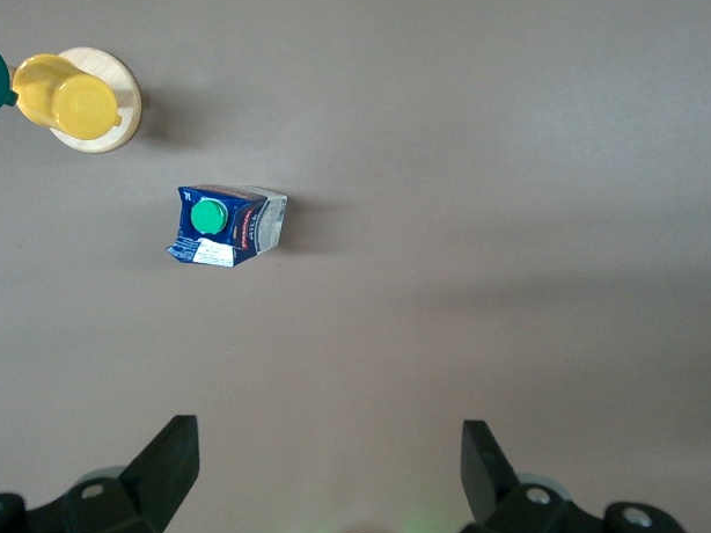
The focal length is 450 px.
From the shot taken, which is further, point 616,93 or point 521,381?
point 521,381

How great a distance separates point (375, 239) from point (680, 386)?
1.639 feet

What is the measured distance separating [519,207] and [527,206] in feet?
0.036

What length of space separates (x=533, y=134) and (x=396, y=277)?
0.263 meters

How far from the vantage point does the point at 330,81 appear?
1.940 feet

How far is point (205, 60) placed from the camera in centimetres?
59.1

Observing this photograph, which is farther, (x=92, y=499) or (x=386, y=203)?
(x=386, y=203)

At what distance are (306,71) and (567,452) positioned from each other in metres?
0.669

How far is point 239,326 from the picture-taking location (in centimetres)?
65.4

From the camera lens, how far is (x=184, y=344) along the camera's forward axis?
0.661 meters

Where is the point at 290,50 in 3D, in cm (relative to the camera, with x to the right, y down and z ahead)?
(-8.5, -28.0, 58.6)

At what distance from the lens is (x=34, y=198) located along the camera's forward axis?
24.80 inches

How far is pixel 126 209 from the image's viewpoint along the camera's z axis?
2.064ft

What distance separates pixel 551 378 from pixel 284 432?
16.10 inches

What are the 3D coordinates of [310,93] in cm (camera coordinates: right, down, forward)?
(-5.9, -22.8, 59.5)

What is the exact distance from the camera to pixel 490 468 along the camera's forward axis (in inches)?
4.66

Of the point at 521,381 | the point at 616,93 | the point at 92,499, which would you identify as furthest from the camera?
the point at 521,381

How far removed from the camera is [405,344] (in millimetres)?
650

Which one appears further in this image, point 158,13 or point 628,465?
point 628,465

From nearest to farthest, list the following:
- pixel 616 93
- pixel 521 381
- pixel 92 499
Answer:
pixel 92 499
pixel 616 93
pixel 521 381

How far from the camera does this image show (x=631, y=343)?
639mm

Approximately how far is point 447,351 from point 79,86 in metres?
0.548

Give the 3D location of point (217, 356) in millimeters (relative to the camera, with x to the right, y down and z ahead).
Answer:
(-205, 133, 663)
